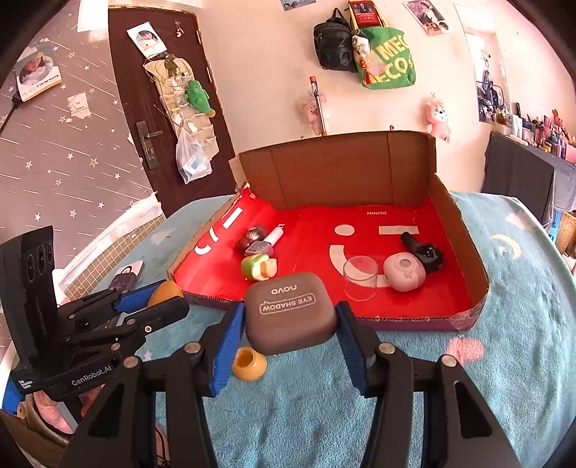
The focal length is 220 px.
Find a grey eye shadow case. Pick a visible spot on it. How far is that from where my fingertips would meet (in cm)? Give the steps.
Where the fingertips would meet: pixel (290, 310), depth ~ 12.9 cm
Grey eye shadow case: pixel (290, 313), depth ~ 10.3 cm
Forward = object depth - fingertip depth = 10.3 - 12.9 = -2.6 cm
Right of the fingertips ~ 0.0 cm
Down from the fingertips ~ -0.6 cm
Straight-line distance = sqrt(forward**2 + right**2 + down**2) = sqrt((-2.6)**2 + 0.0**2 + (-0.6)**2) = 2.7 cm
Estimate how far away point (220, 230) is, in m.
0.365
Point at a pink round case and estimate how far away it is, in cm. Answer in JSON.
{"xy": [405, 270], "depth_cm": 21.6}
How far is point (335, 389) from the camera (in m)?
0.164
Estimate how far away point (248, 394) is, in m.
0.175
